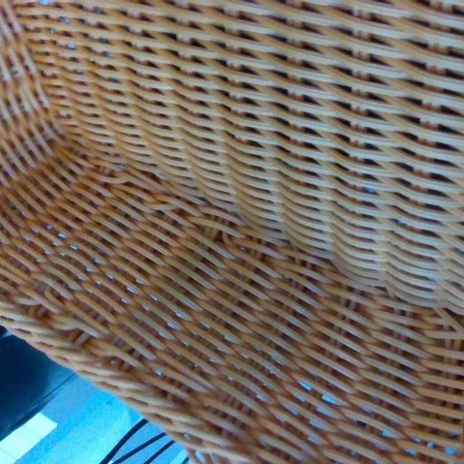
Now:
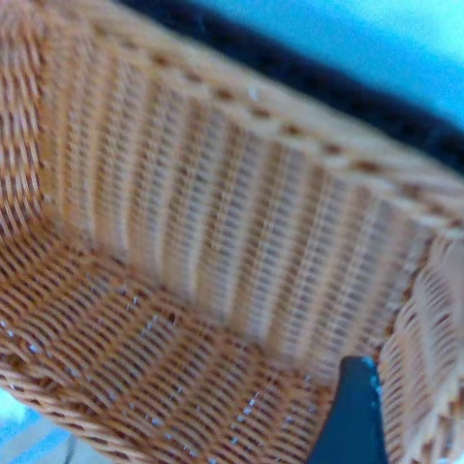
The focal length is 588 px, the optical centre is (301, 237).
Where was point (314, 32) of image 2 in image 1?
out of view
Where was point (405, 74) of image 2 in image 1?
out of view
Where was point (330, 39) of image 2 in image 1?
out of view
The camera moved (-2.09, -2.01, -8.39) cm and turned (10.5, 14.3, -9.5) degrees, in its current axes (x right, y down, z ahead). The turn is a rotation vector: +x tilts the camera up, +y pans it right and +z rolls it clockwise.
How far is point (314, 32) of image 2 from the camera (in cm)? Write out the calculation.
Same point in image 1: out of view, so can't triangulate
Estimated depth ≈ 30.6 cm
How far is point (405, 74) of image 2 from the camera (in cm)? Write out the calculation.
Same point in image 1: out of view, so can't triangulate
Estimated depth ≈ 29.7 cm
